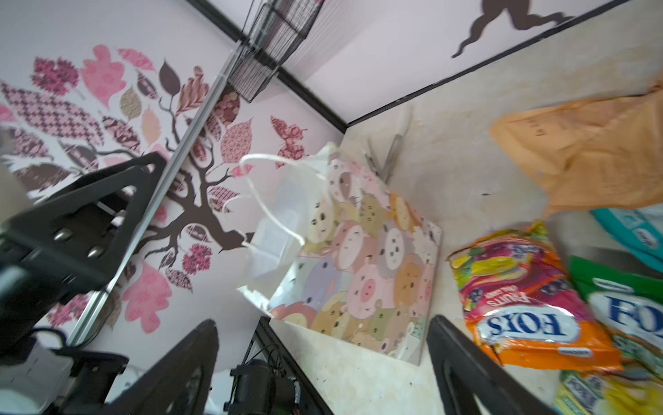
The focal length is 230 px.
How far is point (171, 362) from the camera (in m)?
0.07
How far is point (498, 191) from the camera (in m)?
0.36
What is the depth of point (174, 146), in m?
0.67
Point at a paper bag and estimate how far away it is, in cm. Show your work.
Location: (588, 147)
Endpoints: (574, 101), (595, 208)
Size in the image = √((595 − 574)² + (208 − 101)²) = 109 px
True size ≈ 12.1 cm
Distance = focal length × true size ÷ size in the image = 230 × 12.1 ÷ 109 = 25.5 cm
